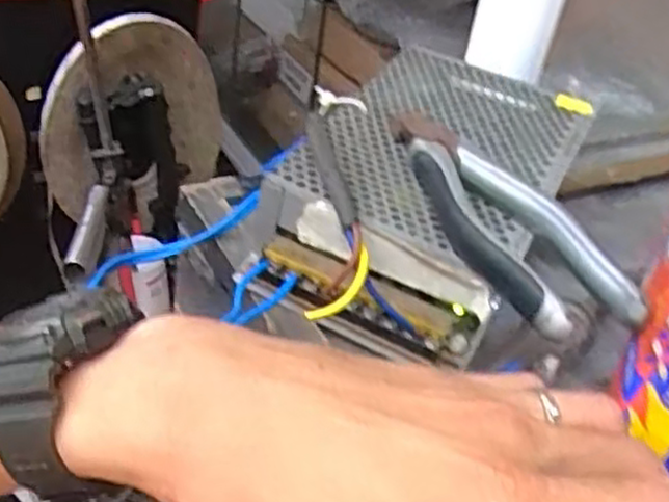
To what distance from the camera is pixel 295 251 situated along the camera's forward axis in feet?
1.147

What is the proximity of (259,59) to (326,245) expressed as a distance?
833mm

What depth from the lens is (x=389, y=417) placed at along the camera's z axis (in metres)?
0.226

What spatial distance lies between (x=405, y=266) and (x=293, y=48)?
2.697ft

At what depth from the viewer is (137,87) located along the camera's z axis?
59.7 cm

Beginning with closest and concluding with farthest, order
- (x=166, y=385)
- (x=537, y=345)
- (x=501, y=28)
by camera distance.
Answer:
(x=166, y=385)
(x=537, y=345)
(x=501, y=28)

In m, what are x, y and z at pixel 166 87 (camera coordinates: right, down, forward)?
(-0.138, -0.133, 0.640)

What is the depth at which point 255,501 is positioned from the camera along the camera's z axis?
0.682ft

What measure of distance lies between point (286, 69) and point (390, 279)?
0.795 meters

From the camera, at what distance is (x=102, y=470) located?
8.72 inches

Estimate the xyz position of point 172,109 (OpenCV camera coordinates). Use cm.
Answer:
(-13.7, -11.9, 66.0)

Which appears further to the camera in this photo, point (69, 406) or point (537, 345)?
point (537, 345)

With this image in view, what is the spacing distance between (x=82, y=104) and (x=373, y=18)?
522 millimetres

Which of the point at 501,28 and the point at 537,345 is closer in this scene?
the point at 537,345

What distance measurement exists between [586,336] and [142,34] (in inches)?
15.73

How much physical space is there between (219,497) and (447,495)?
2.40 inches

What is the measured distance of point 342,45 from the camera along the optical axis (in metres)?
0.892

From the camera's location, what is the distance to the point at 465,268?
324 mm

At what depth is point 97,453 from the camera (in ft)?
0.718

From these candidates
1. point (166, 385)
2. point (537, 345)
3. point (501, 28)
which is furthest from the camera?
point (501, 28)

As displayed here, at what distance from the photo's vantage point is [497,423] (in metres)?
0.231

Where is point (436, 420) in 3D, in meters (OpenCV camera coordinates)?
(0.029, 0.049, 0.227)
